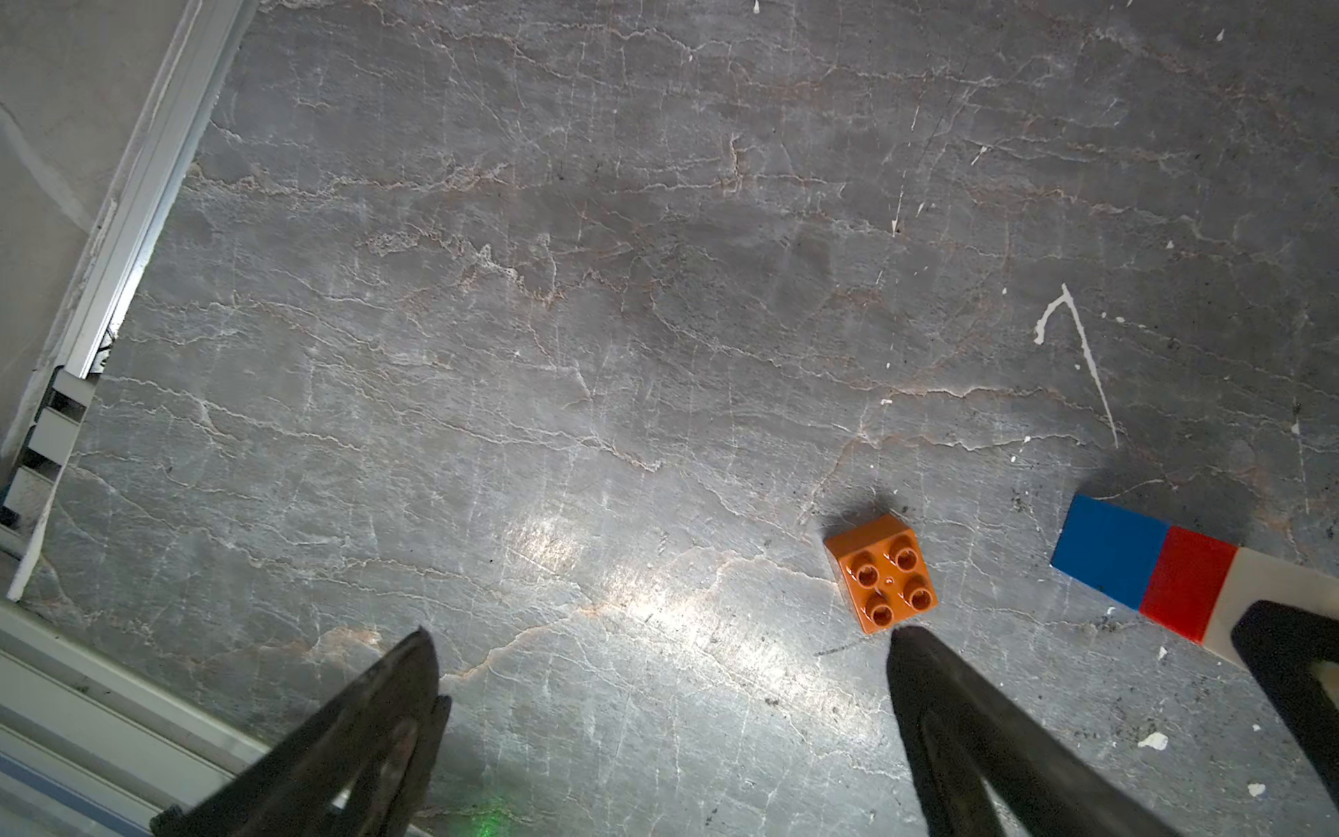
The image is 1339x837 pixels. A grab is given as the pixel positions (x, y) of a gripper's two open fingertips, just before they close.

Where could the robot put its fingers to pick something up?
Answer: [[814, 592], [935, 541]]

